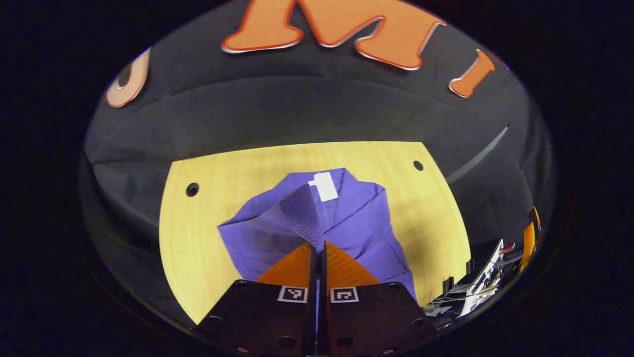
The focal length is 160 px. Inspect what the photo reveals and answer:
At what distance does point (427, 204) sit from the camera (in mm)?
484

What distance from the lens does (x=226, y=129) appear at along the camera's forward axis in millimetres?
370

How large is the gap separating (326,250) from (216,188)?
0.458 meters

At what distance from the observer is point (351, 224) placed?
408 millimetres

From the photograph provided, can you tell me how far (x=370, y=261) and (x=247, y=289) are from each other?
395mm

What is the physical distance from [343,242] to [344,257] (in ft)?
0.957

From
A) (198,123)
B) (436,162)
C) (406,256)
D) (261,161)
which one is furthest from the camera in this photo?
(436,162)

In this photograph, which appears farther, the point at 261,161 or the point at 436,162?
the point at 436,162

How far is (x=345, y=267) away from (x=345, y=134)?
0.498 m

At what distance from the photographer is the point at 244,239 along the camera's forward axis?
34.1 cm

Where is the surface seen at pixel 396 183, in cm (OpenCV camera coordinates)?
(28.4, 0.4, 51.1)

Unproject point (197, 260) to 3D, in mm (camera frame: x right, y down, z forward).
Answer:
(-346, 256, 310)

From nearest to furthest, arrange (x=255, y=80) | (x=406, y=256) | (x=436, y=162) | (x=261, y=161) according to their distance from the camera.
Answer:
(x=255, y=80), (x=406, y=256), (x=261, y=161), (x=436, y=162)

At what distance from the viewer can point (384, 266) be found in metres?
0.365

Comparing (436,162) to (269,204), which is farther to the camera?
(436,162)

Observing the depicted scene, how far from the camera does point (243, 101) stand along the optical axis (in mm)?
292

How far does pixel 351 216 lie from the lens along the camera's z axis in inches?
16.58

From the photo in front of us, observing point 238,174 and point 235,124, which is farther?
point 238,174

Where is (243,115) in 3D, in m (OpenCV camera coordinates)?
(-0.182, -0.190, 0.335)

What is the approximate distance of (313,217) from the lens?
0.527ft

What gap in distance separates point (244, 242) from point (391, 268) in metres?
0.414

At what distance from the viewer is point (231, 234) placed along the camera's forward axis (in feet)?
1.154

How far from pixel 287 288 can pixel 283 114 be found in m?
0.402
